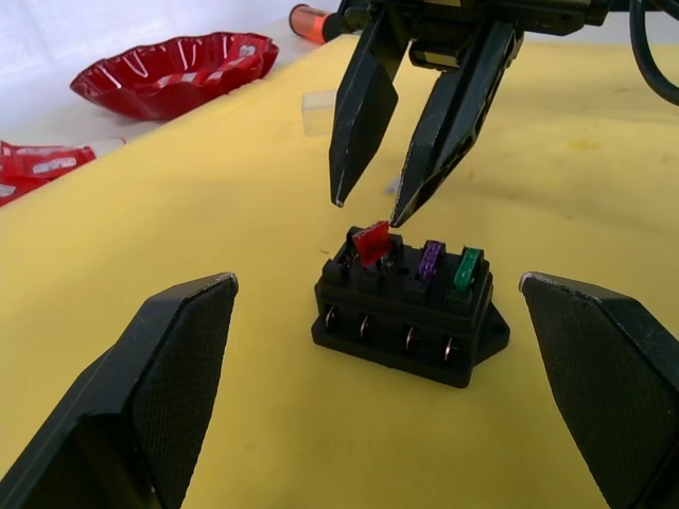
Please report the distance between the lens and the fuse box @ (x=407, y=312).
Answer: The depth is 152 mm.
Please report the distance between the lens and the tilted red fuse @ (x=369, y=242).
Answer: The depth is 164 mm.
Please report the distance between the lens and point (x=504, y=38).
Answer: The depth is 139 mm.
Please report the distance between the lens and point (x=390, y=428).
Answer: The depth is 141 mm.
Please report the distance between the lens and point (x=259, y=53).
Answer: The depth is 490 mm.
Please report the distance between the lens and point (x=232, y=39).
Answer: The depth is 559 mm.
